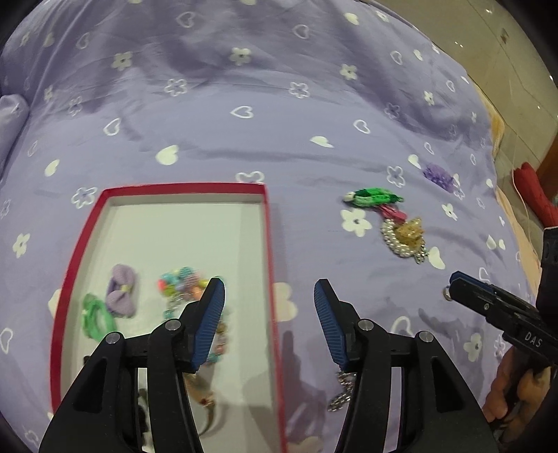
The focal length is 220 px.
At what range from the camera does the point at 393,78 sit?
0.36m

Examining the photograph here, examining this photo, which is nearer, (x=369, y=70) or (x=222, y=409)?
(x=222, y=409)

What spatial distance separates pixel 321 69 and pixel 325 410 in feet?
1.83

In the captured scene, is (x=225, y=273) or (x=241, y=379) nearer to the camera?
(x=241, y=379)

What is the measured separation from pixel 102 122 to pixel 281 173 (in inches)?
13.76

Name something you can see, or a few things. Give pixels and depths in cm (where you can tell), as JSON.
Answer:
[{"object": "bedspread", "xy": [279, 104], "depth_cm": 35.2}, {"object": "tiled floor", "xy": [505, 52]}, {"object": "purple bow", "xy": [121, 290], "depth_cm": 16.2}, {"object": "green hair tie", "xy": [95, 317]}, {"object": "colourful bead bracelet", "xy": [179, 282]}, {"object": "red-rimmed box", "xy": [266, 244]}]

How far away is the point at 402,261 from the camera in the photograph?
0.23 meters

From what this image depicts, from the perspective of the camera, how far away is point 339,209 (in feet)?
0.86

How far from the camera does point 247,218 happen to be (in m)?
0.24

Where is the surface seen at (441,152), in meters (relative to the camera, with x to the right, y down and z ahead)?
(0.495, -0.223, 0.442)

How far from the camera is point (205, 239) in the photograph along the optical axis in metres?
0.22

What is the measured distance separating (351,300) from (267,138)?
0.26 m

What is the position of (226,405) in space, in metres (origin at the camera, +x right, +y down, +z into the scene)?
(-0.033, 0.139, 0.126)

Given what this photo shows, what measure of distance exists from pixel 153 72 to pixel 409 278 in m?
0.54

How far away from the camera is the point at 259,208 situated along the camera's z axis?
9.88 inches

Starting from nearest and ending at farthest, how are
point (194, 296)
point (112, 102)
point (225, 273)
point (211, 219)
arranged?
point (194, 296) → point (225, 273) → point (211, 219) → point (112, 102)

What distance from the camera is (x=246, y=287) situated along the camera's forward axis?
0.634ft

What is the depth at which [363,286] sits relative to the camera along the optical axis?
207 mm
